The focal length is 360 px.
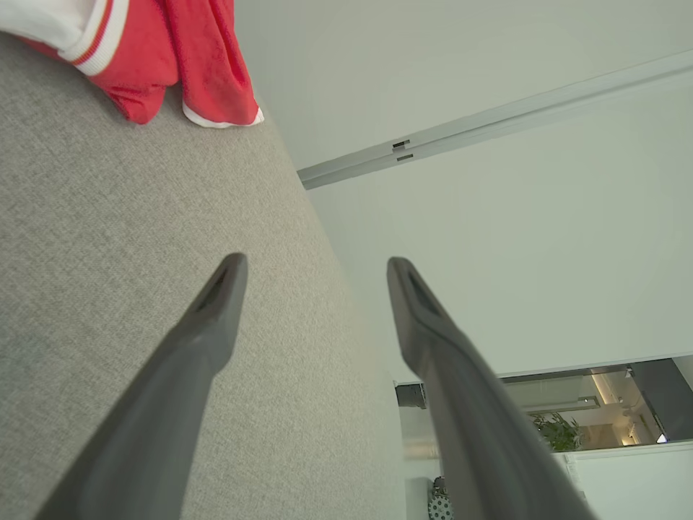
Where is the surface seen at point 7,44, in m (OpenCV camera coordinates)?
(-0.130, -0.084, 0.114)

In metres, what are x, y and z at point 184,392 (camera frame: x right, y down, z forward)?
(-0.030, 0.025, 0.063)

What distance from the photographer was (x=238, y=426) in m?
0.214

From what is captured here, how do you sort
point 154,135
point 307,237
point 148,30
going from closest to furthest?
point 148,30
point 154,135
point 307,237

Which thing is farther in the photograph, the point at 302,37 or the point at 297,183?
the point at 302,37

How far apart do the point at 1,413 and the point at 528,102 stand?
77.7cm

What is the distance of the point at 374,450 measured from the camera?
48.0 centimetres

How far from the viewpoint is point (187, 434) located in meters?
0.063

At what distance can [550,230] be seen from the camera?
2.855 feet

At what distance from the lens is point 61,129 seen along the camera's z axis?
132mm

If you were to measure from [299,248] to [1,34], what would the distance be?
271 mm

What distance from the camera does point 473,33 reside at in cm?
57.5

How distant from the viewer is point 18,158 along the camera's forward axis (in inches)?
4.53

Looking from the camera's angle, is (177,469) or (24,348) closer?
(177,469)

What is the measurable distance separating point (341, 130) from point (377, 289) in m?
0.480

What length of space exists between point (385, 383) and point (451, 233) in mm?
409

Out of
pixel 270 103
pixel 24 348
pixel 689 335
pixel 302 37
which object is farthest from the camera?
pixel 689 335

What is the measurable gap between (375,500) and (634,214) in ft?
2.688

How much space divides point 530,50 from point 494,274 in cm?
54.5

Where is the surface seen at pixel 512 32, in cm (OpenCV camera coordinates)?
(26.6, -36.3, 57.3)

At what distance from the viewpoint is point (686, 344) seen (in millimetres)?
1172

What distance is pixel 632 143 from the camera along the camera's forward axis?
71.5cm
